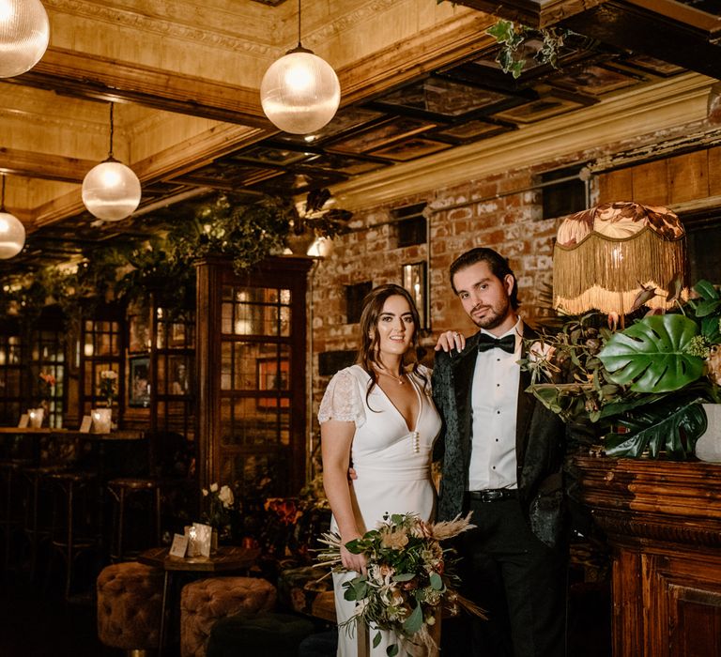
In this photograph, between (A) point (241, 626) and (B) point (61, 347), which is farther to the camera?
(B) point (61, 347)

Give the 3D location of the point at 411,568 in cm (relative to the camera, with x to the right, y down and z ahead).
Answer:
(16, 77, 289)

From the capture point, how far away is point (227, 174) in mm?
7117

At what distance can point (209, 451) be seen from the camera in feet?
24.6

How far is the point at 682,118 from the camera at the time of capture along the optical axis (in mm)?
5121

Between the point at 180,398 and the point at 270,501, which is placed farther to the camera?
the point at 180,398

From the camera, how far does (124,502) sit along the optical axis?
7.38m

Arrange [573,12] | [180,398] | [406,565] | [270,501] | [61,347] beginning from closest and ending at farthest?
[406,565] → [573,12] → [270,501] → [180,398] → [61,347]

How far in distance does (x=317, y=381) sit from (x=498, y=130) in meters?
2.96

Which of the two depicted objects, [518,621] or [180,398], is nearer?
[518,621]

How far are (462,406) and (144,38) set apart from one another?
337 centimetres

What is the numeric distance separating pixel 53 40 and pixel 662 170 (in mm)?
3529

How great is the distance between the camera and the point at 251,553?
5328mm

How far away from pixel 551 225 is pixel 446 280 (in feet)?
3.40

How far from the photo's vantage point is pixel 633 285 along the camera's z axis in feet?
13.2

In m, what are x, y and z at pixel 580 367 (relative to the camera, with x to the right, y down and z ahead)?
(0.51, 0.09, 2.07)

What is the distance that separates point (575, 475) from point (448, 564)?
0.53 meters

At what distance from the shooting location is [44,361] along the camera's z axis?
41.7ft

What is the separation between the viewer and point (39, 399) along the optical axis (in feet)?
42.2

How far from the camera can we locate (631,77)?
5.05 meters

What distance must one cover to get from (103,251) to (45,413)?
2985 mm

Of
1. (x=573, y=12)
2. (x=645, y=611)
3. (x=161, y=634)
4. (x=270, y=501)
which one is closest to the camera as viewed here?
(x=645, y=611)

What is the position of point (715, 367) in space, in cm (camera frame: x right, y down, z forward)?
(74, 8, 188)
